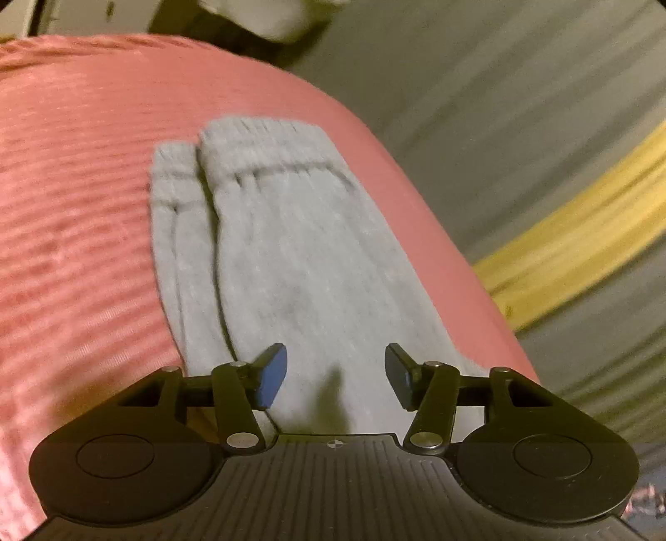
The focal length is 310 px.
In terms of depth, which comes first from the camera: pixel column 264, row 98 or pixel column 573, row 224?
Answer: pixel column 264, row 98
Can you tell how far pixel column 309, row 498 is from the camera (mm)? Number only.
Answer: 46
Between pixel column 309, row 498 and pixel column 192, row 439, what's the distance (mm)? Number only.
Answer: 30
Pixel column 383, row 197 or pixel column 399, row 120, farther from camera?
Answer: pixel column 399, row 120
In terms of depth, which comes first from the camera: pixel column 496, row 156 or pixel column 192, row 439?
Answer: pixel column 192, row 439
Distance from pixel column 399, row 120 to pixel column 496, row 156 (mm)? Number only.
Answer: 400
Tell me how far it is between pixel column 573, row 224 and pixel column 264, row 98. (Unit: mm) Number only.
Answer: 1080
